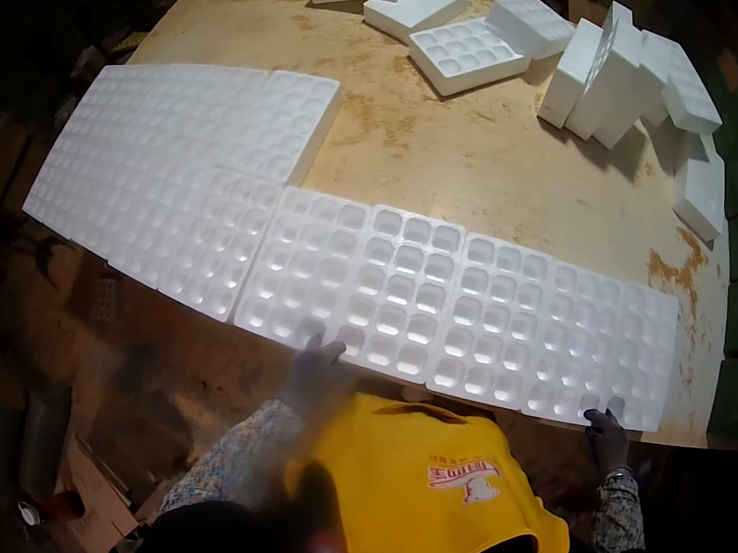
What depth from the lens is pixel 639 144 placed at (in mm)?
771

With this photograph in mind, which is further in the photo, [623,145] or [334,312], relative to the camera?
[623,145]

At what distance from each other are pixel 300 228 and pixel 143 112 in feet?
2.074

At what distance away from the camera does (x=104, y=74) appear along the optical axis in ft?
2.864

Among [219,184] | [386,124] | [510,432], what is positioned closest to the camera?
[219,184]

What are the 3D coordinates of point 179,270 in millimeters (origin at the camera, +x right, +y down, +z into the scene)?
(-393, -8, 682)

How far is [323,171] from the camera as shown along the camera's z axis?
0.773 meters

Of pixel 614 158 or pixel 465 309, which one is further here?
pixel 614 158

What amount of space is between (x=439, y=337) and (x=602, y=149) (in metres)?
0.674

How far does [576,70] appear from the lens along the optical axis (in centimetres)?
61.7

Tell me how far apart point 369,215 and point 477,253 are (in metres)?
0.220

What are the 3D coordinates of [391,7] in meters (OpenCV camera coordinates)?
(0.083, -0.751, 0.818)

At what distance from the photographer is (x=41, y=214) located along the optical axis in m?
0.739

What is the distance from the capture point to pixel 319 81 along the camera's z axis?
76.8 centimetres

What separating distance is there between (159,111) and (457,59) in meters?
0.807

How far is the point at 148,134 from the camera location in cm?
77.3

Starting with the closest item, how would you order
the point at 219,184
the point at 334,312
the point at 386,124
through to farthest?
the point at 334,312 < the point at 219,184 < the point at 386,124

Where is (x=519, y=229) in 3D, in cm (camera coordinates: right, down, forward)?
(32.3, -9.4, 72.5)

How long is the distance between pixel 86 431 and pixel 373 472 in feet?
5.696

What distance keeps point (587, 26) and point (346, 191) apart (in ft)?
2.628

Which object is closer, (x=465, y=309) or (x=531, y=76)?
(x=465, y=309)

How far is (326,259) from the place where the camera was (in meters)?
0.663

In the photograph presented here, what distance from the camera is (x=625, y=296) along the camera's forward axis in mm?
616
